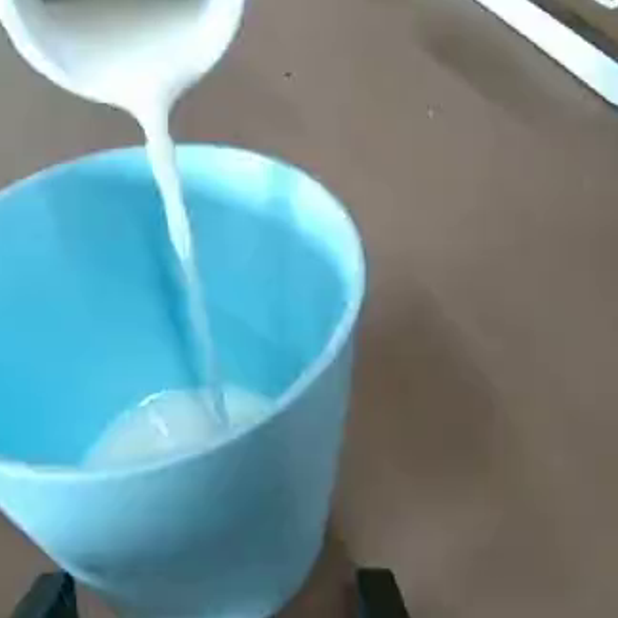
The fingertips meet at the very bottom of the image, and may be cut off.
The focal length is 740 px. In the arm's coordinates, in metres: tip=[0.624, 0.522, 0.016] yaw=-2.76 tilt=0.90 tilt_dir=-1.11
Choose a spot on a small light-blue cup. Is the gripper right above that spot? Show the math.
Small light-blue cup: pixel (37, 321)
Going straight down, the gripper lands at: (228, 614)
Offset right in the image ~ -0.030 m
Offset up in the image ~ 0.033 m
Image right, in the arm's axes = (cos(yaw), sin(yaw)) = (cos(-2.76), sin(-2.76)) = (-0.928, -0.372)
Image up, in the arm's axes = (-sin(yaw), cos(yaw)) = (0.372, -0.928)
Move = offset right * image right + offset up * image up = -0.030 * (-0.928, -0.372) + 0.033 * (0.372, -0.928) = (0.040, -0.019) m
Target = tip + move = (0.624, 0.522) + (0.040, -0.019) = (0.664, 0.503) m
Distance to move = sqrt(0.040**2 + (-0.019)**2) = 0.044 m
Lined up (within 0.02 m)? 0.044 >= 0.02, so no
